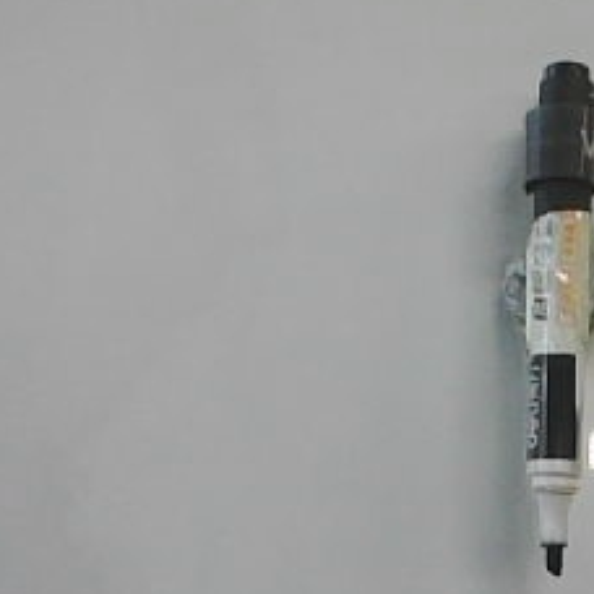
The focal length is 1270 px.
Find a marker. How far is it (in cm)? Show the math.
Location: (564, 128)
Endpoints: (556, 574), (565, 61)
Apparent size = sqrt((565 - 556)^2 + (574 - 61)^2) = 513 px
True size ≈ 13.9 cm
Depth = focal length * true size / apparent size = 1270 * 13.9 / 513 = 34.4 cm
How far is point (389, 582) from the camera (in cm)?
36.2
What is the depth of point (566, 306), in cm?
34.3
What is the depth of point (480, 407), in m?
0.36
